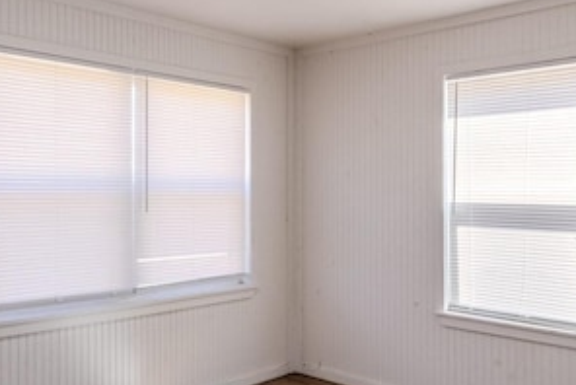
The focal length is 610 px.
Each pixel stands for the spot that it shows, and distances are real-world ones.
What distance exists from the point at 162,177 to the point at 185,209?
0.30 meters

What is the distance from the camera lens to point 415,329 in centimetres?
423

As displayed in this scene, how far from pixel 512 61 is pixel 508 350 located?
68.5 inches

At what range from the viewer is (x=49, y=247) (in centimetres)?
333

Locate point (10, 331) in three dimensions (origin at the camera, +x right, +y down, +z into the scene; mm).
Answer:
(-1472, 738, 3100)

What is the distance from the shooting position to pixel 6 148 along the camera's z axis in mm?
3137

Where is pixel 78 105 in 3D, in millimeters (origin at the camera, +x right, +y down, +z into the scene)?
(-1229, -507, 3451)

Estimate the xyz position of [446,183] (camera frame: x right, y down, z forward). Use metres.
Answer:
(1.01, -0.06, 4.08)

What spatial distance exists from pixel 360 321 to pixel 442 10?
2203 millimetres

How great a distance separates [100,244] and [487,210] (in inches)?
94.4

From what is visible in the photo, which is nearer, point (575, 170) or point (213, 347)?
point (575, 170)

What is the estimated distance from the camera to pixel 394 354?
4335 mm

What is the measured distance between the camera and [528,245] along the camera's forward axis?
3.80m

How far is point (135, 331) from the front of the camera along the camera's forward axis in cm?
375

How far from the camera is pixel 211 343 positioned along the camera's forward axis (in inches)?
167

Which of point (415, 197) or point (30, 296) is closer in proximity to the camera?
point (30, 296)

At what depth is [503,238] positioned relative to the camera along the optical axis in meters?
3.89

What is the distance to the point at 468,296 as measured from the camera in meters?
4.04

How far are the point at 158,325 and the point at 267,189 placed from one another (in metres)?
1.37

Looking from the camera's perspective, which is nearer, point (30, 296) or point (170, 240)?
point (30, 296)

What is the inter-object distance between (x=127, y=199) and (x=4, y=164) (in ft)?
2.64
